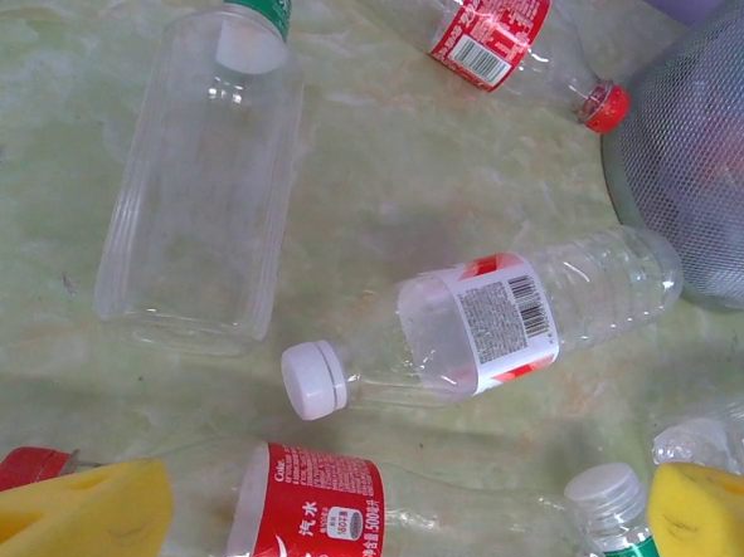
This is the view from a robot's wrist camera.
(1) gripper-frame offset to the red-labelled bottle at x=304, y=553?
1: 4 cm to the left / 8 cm down / 3 cm forward 2: 4 cm to the left / 8 cm up / 3 cm forward 3: 4 cm to the right / 8 cm up / 3 cm forward 4: 4 cm to the right / 8 cm down / 3 cm forward
Solution: 1
